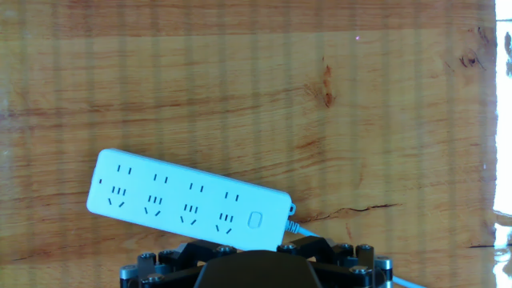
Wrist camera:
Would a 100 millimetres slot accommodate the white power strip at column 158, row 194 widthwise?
Yes

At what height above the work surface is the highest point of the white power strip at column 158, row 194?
30 millimetres

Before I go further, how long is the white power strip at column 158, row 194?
227 millimetres

